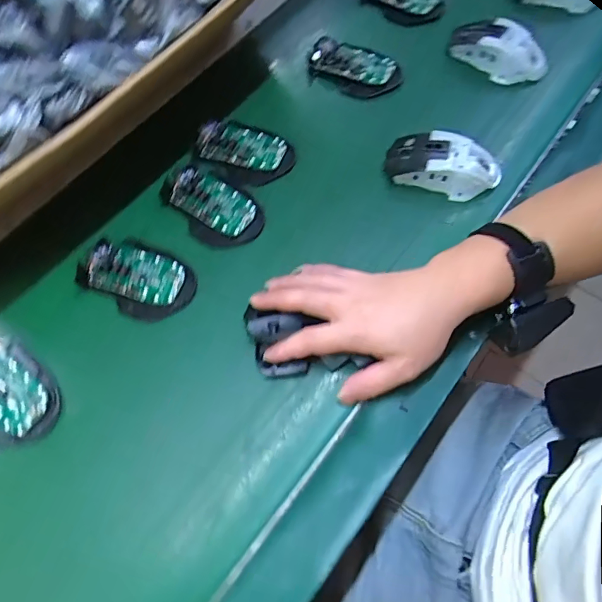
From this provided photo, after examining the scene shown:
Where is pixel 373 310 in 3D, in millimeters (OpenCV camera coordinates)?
(60, 8, 381)

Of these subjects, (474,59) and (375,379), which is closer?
(375,379)

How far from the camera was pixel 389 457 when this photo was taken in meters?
0.380

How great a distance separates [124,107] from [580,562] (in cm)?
57.2

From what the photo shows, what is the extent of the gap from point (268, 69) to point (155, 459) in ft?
1.658

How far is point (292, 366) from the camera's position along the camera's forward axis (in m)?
0.408

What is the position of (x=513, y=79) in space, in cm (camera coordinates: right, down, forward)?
(24.8, -25.7, 54.0)

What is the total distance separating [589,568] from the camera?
1.120 ft

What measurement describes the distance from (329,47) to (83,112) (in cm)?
28.7

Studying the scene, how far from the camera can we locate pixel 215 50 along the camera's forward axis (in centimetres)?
56.5

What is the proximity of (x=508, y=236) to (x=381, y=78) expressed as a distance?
0.279 meters

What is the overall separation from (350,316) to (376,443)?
0.107 m

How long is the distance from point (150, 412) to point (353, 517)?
0.203 meters

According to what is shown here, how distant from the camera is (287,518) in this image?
368mm

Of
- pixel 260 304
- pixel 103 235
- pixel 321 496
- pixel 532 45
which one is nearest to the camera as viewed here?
pixel 321 496

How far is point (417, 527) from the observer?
1.590ft

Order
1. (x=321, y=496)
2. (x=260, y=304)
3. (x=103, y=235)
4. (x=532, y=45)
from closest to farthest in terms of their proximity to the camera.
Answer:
(x=321, y=496) < (x=260, y=304) < (x=103, y=235) < (x=532, y=45)

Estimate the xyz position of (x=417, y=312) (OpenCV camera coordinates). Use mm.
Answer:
(94, 9, 373)

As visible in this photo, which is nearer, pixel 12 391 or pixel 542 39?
pixel 12 391

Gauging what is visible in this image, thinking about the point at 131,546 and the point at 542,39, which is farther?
the point at 542,39

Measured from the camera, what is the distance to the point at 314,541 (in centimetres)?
35.8

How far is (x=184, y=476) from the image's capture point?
1.368 ft

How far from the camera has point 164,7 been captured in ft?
1.608
